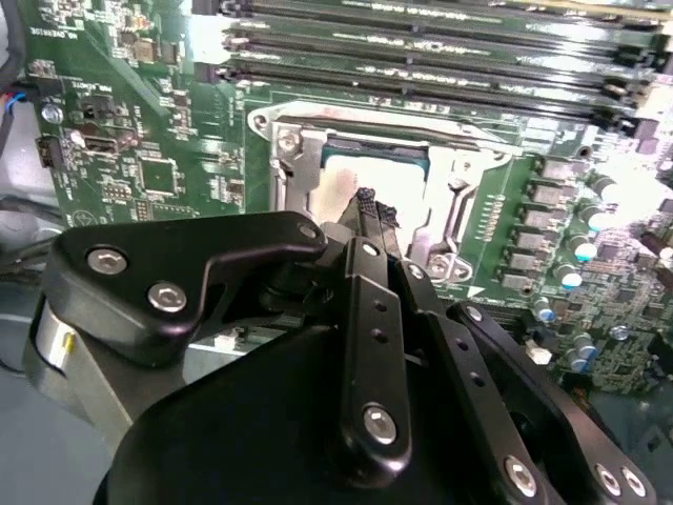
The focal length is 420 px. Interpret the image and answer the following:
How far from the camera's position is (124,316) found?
0.066m

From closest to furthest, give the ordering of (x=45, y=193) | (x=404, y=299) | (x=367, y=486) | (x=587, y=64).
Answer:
1. (x=367, y=486)
2. (x=404, y=299)
3. (x=587, y=64)
4. (x=45, y=193)

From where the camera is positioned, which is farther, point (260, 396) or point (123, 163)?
point (123, 163)

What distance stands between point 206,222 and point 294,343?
0.036 m

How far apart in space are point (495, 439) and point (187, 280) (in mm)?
60

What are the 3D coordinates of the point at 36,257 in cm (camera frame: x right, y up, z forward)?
(-15.9, -0.4, 22.0)

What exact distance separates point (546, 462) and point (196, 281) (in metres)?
0.080

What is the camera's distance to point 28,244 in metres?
0.227

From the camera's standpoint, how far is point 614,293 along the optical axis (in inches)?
7.41

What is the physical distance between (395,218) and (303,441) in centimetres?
10.5

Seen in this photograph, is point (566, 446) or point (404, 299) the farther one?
point (404, 299)

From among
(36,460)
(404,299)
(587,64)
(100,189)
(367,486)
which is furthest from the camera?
(100,189)

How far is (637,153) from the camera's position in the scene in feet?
0.512

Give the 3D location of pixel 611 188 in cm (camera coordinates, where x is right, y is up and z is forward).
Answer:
(10.5, 2.3, 15.7)

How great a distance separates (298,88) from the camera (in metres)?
0.156

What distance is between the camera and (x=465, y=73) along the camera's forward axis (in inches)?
5.78

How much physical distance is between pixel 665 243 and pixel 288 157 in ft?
0.508

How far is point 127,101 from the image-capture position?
0.166 metres

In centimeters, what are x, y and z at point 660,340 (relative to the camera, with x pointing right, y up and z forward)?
(15.4, -4.2, 19.5)

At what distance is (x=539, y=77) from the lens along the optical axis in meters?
0.145

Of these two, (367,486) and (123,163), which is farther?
(123,163)

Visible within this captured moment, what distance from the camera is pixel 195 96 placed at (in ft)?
0.533

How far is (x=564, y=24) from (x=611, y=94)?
0.096 feet
